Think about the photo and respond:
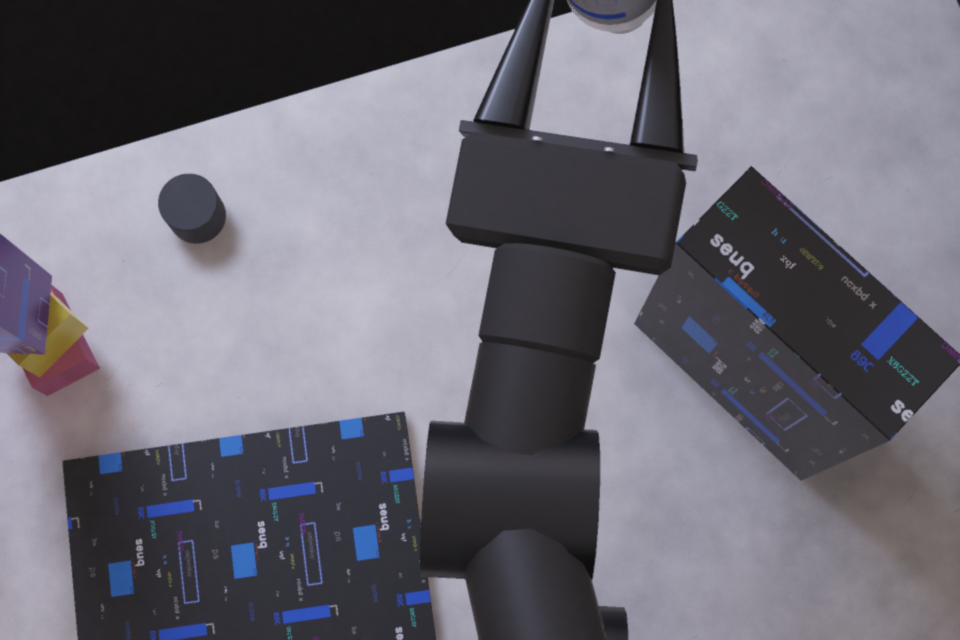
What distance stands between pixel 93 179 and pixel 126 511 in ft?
0.76

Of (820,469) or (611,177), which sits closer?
(611,177)

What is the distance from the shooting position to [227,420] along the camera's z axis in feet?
3.13

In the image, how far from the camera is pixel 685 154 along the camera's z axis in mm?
665

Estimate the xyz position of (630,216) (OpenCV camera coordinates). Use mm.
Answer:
(68, -47, 657)

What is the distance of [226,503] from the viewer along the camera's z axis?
93.0 centimetres

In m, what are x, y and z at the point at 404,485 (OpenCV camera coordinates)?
(-0.049, 0.107, 0.932)

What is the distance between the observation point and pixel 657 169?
65.7 cm

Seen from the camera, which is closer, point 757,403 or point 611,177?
point 611,177

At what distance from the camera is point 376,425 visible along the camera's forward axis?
3.085 feet

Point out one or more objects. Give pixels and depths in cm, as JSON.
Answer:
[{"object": "cylinder", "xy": [192, 208], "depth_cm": 94.9}]

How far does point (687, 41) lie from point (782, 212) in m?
0.28

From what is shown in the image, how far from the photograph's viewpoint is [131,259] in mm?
977

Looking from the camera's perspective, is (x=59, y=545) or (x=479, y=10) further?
(x=479, y=10)

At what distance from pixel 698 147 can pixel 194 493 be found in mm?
410

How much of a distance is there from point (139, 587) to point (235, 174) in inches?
11.13

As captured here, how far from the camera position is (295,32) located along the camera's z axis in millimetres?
1516

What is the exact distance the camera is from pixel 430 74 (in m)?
1.00
